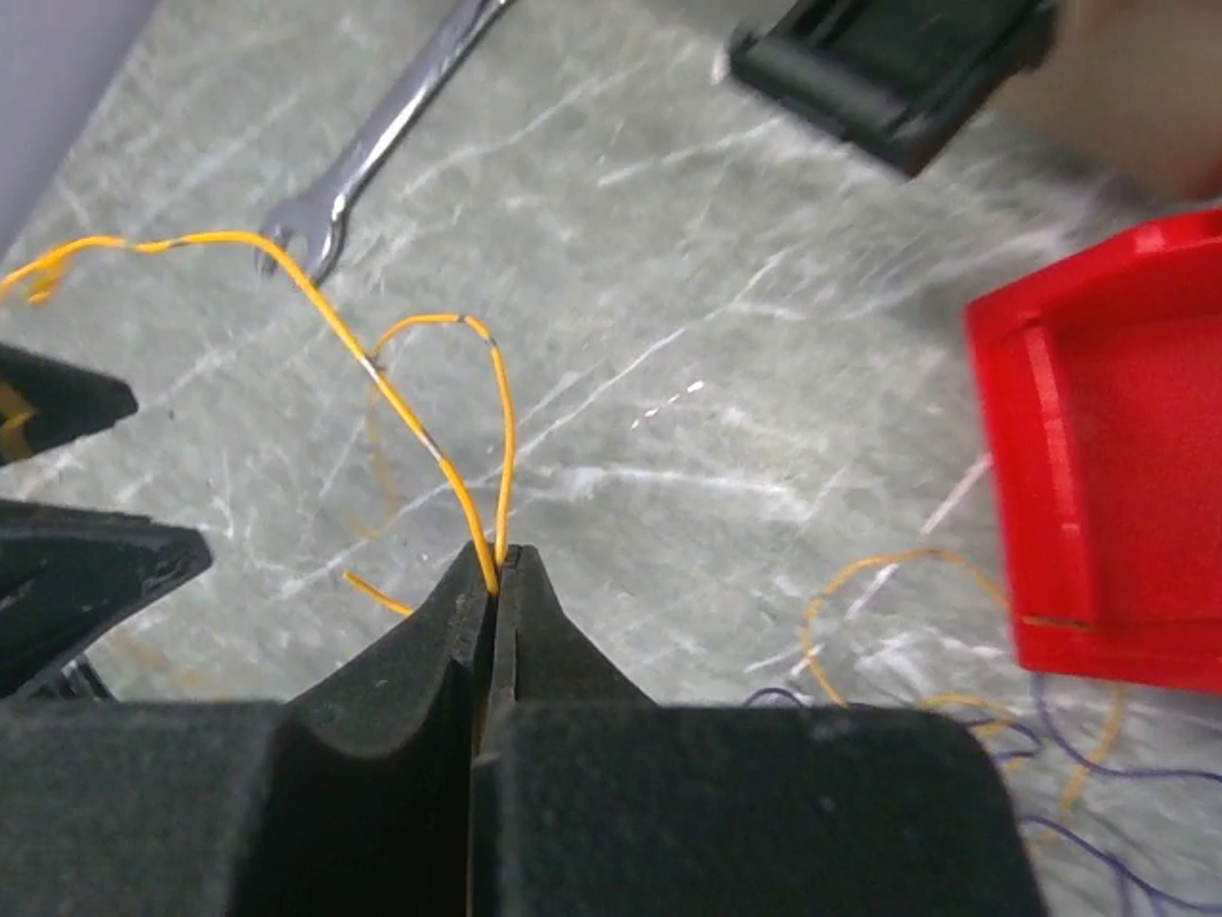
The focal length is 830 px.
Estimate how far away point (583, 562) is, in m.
0.349
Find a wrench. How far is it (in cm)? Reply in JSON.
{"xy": [306, 218], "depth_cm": 41.8}
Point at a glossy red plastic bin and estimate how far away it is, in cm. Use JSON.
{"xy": [1150, 348], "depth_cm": 27.5}
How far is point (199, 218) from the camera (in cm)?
45.8
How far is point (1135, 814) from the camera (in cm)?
26.6
